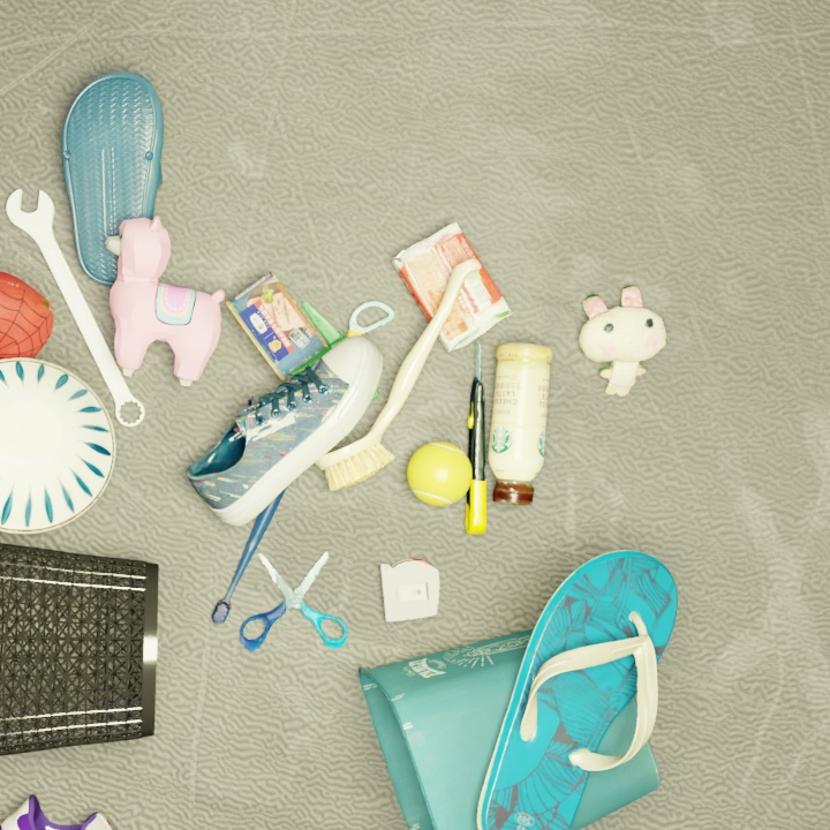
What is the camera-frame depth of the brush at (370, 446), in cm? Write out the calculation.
Edge pixels: (480, 264), (326, 482)
Physical size across the line of sight ≈ 26.7 cm
Size in pixels = √((480 - 326)² + (482 - 264)²) = 267 px
Focal length ≈ 1060 px
Distance = focal length × physical size / size in pixels = 1060 × 26.7 / 267 = 106.0 cm
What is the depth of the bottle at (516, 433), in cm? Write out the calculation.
Edge pixels: (525, 343), (513, 504)
Physical size across the line of sight ≈ 16.4 cm
Size in pixels = √((525 - 513)² + (504 - 343)²) = 161 px
Distance = focal length × physical size / size in pixels = 1060 × 16.4 / 161 = 108.0 cm
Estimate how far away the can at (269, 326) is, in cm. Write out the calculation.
Edge pixels: (248, 286), (305, 363)
Physical size across the line of sight ≈ 9.7 cm
Size in pixels = √((305 - 248)² + (363 - 286)²) = 96 px
Distance = focal length × physical size / size in pixels = 1060 × 9.7 / 96 = 107.1 cm
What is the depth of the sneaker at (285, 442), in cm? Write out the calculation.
Edge pixels: (205, 502), (378, 349)
Physical size across the line of sight ≈ 22.8 cm
Size in pixels = √((378 - 205)² + (502 - 349)²) = 231 px
Distance = focal length × physical size / size in pixels = 1060 × 22.8 / 231 = 104.6 cm
